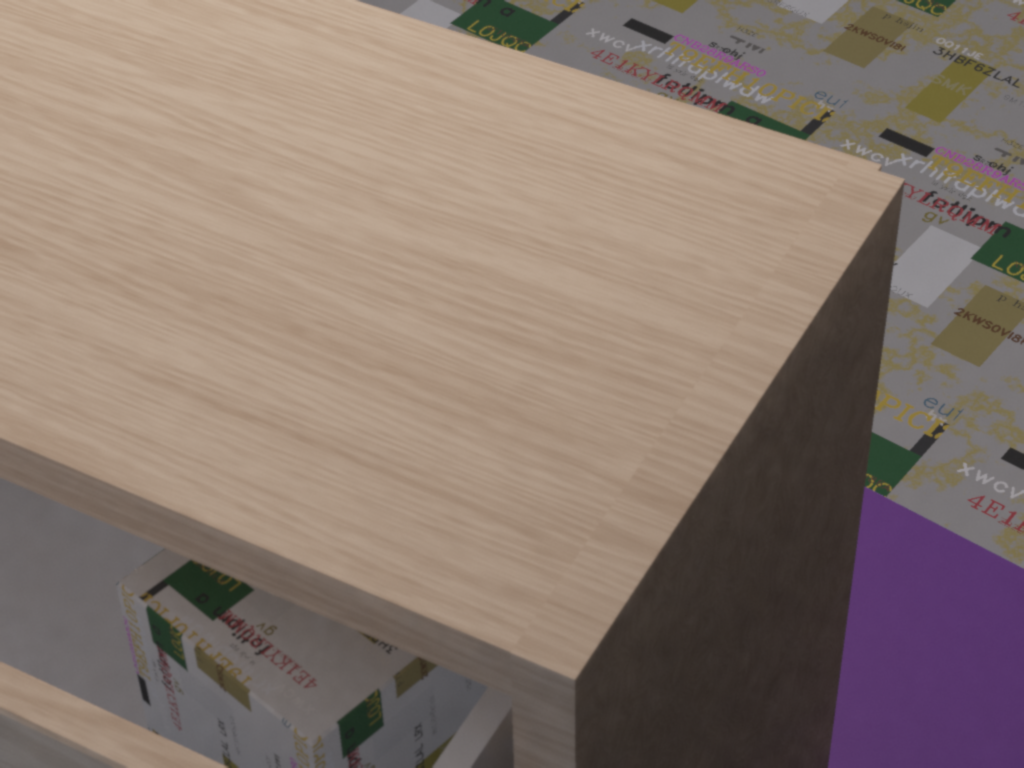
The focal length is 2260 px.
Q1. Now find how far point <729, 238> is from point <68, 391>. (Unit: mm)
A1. The estimated distance from point <729, 238> to point <68, 391> is 177 mm.

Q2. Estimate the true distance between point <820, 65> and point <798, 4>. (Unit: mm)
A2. Straight-line distance, point <820, 65> to point <798, 4>: 103 mm.

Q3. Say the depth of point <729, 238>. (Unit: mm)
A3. As far as I can tell, point <729, 238> is 599 mm from the camera.

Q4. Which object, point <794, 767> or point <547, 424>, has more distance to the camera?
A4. Of the two, point <794, 767> and point <547, 424>, the farther is point <794, 767>.

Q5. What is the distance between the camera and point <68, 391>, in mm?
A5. Point <68, 391> lies at roughly 564 mm from the camera.

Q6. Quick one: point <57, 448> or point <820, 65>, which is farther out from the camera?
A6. Measured from the camera, the farther of point <820, 65> and point <57, 448> is point <820, 65>.

